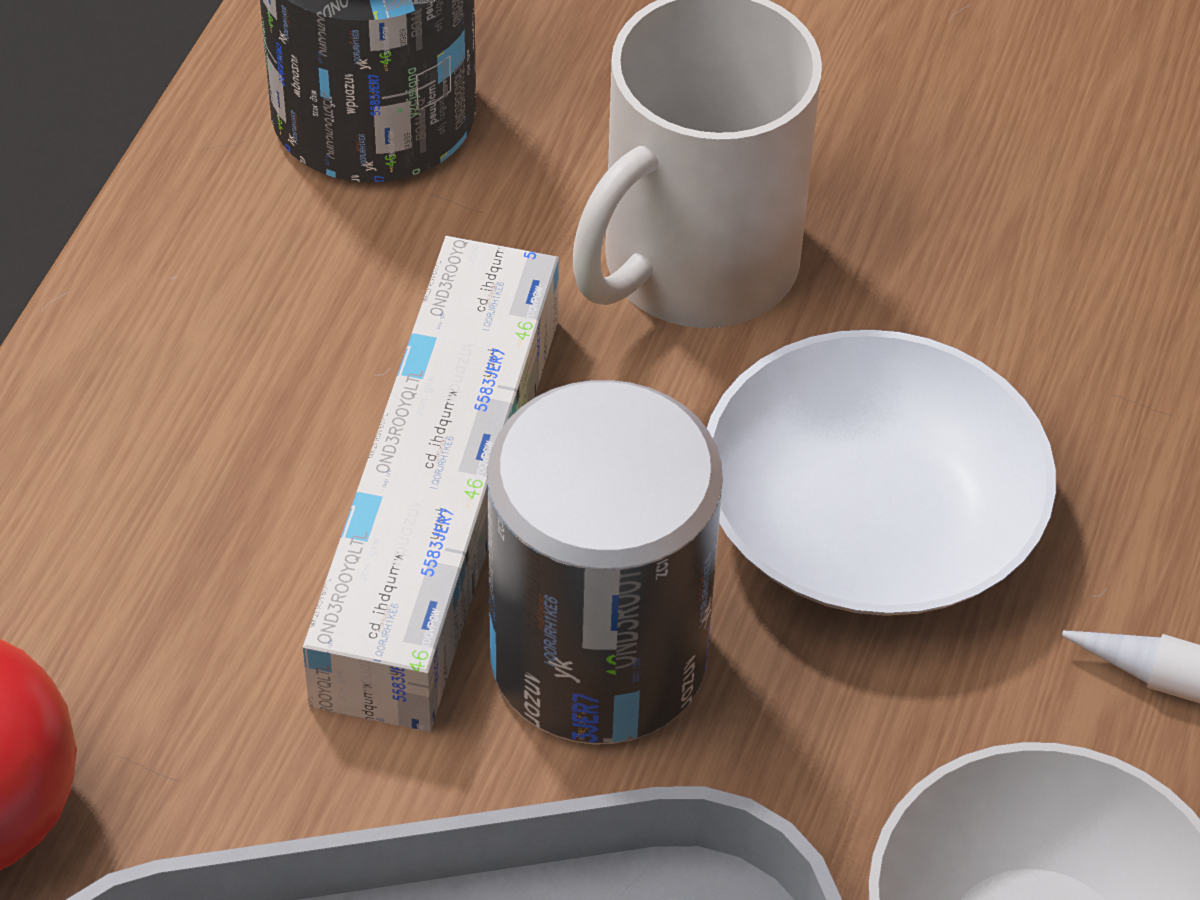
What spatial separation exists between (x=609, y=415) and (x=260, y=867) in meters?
0.180

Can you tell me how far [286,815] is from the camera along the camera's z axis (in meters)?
0.995

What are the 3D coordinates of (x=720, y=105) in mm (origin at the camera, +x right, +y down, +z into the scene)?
(45, -129, 1133)

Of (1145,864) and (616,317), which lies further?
(616,317)

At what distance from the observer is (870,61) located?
1.212 metres

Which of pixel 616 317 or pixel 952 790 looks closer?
pixel 952 790

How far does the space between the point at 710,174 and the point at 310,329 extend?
6.57 inches

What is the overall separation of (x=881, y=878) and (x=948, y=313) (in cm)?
26.7

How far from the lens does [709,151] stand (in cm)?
105.0

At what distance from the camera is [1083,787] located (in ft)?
3.204

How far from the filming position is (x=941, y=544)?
3.486 ft

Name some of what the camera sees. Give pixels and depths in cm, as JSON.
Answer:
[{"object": "box", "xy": [430, 487], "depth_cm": 103.1}, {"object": "mug", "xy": [698, 190], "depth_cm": 106.6}]

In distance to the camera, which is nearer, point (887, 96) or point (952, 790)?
point (952, 790)

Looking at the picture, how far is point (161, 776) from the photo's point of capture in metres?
1.003

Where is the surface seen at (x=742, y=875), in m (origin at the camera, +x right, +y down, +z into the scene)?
(0.046, 0.138, 0.982)

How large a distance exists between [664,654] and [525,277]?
177 mm

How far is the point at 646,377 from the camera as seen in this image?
1.111 metres

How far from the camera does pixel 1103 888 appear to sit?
97.8 centimetres
